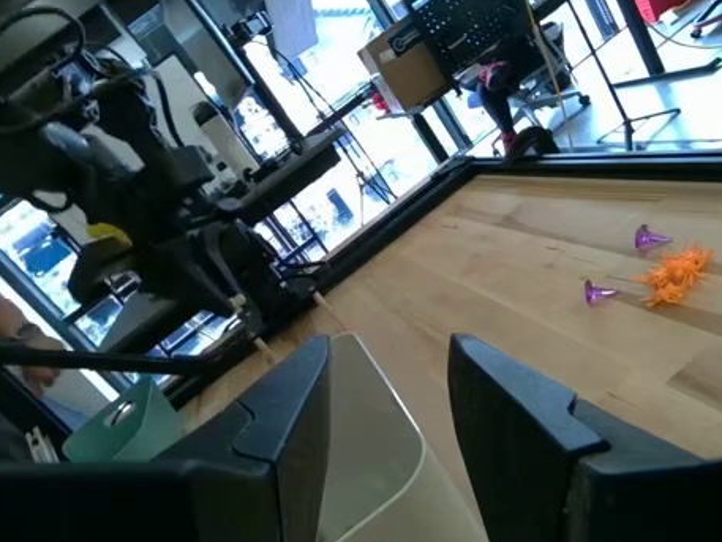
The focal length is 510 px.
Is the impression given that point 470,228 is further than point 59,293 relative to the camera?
No

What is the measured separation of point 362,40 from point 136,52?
5.063 feet

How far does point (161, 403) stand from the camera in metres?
0.630

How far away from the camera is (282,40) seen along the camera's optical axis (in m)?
3.255

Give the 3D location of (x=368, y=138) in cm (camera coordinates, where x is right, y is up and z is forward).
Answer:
(4.9, 87.6, 338.0)

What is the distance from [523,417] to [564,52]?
330.0 cm

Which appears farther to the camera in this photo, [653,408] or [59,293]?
[59,293]

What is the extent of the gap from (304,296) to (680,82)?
9.681ft

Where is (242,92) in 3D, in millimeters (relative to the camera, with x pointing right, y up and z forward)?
(-315, 473, 1344)

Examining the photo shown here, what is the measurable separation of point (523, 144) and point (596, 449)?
2.241 feet

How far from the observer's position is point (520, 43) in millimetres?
2382

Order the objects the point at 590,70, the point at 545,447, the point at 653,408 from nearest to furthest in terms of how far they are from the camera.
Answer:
1. the point at 545,447
2. the point at 653,408
3. the point at 590,70

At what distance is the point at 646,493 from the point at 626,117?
320.1cm

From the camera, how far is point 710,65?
276.0cm

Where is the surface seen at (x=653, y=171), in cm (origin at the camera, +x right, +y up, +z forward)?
(27.2, 9.3, 48.0)

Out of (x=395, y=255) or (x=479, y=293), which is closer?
(x=479, y=293)

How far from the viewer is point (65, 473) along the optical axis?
34 millimetres

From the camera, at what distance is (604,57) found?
3449mm

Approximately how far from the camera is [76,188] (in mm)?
413

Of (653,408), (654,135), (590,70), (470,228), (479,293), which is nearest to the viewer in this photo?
(653,408)

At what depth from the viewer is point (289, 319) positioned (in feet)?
2.503

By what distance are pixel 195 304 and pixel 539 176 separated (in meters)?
0.449

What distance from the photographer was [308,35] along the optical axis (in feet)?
11.146
